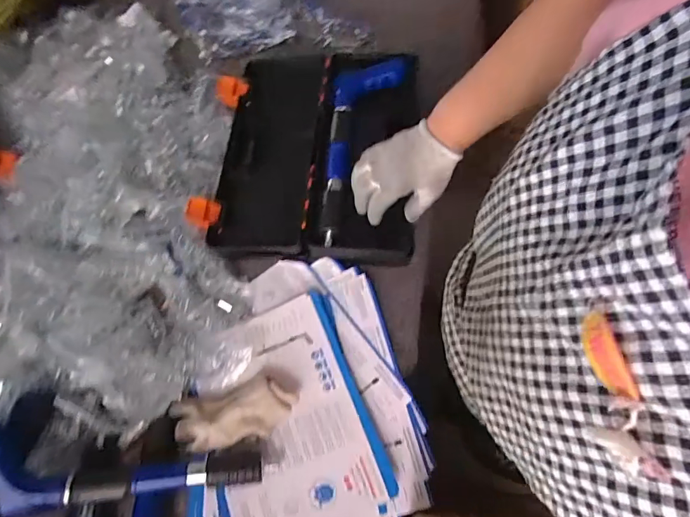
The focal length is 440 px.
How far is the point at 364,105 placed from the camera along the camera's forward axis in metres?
0.657

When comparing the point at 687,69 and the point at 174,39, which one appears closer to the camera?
the point at 687,69

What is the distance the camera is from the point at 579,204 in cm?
23.4

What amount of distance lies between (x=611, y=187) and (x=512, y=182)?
2.96 inches

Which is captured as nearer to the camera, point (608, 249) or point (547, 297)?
point (608, 249)

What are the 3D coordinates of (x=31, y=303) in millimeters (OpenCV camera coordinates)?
(-401, 58, 553)

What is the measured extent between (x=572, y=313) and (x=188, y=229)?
53.0 cm

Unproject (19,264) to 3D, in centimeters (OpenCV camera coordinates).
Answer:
(-41.0, 0.8, 54.6)

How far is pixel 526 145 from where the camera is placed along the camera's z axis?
0.285 m

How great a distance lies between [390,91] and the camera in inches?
26.80

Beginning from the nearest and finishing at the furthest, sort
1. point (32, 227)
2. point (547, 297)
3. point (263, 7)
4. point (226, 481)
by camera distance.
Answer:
1. point (547, 297)
2. point (226, 481)
3. point (32, 227)
4. point (263, 7)

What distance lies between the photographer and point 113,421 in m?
0.532

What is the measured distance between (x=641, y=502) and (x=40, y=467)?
2.108 ft

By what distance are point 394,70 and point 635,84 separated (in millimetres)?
528

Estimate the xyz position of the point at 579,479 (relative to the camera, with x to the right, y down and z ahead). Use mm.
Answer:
(124, 117, 234)

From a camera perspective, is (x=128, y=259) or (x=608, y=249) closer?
(x=608, y=249)

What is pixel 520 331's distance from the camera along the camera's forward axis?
27.1 cm

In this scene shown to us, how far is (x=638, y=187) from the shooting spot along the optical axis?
0.666ft

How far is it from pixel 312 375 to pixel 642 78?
1.502 feet

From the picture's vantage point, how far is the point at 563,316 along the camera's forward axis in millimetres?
230

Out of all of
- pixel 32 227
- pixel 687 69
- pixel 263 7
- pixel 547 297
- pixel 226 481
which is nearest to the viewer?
pixel 687 69

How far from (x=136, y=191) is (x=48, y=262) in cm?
14.9

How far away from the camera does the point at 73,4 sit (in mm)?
875
